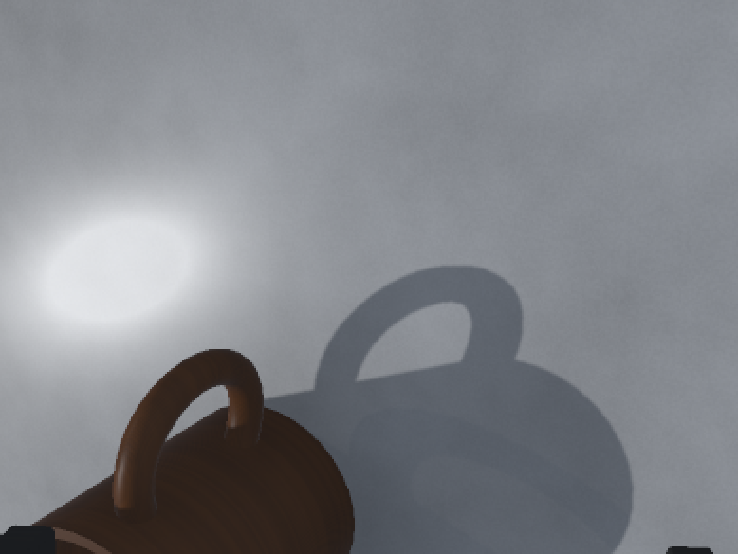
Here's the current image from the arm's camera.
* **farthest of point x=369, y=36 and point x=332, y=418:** Point x=332, y=418.
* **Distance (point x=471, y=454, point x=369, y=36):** 118 millimetres.
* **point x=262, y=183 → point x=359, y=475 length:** 93 millimetres.
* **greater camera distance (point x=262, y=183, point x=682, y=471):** Point x=262, y=183.
